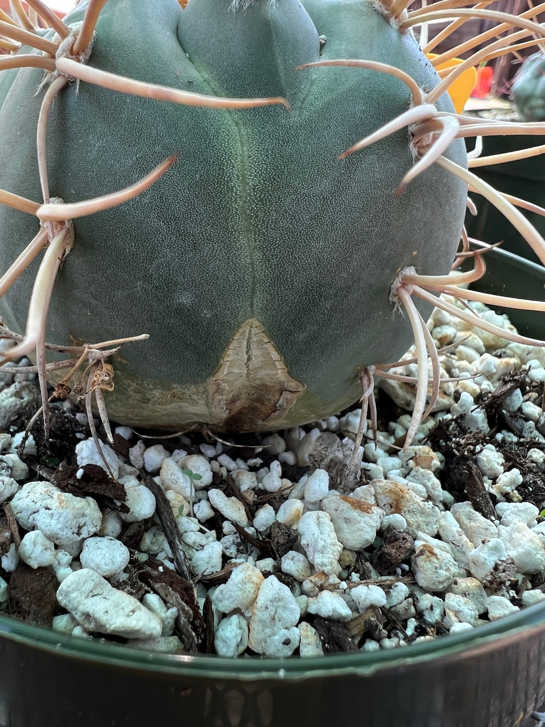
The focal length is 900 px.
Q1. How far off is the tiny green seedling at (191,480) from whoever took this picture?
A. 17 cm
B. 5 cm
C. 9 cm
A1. A

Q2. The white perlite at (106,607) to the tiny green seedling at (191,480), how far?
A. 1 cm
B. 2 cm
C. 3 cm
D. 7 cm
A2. C

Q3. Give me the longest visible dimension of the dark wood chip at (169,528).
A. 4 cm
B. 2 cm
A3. B

